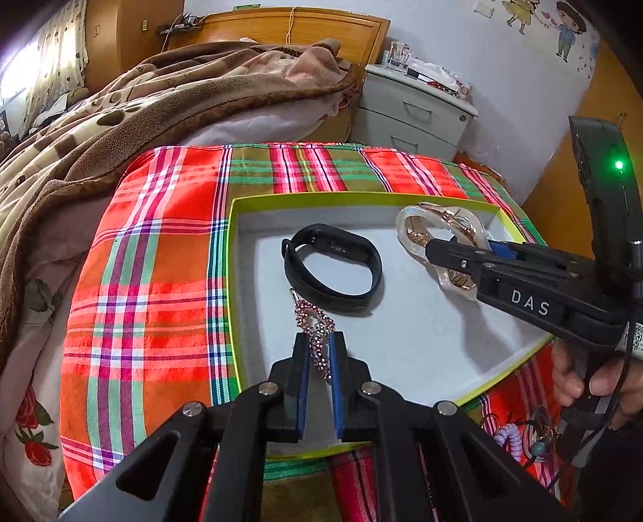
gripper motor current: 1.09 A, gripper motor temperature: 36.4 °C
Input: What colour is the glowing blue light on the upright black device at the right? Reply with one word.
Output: Green
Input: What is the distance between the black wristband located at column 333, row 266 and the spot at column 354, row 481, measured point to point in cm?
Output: Approx. 13.5 cm
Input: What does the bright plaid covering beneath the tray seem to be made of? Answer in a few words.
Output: Woven fabric
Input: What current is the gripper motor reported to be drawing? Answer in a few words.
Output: 1.09 A
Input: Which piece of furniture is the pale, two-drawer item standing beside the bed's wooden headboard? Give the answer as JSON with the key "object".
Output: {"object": "nightstand"}
